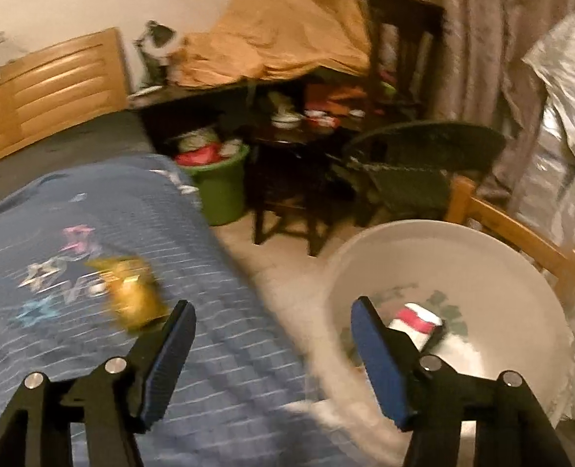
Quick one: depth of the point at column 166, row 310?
10.2 in
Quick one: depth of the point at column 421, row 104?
45.0 in
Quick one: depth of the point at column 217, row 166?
45.8 in
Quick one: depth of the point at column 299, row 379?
8.4 in
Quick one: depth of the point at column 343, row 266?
11.1 in
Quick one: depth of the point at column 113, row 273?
10.4 in
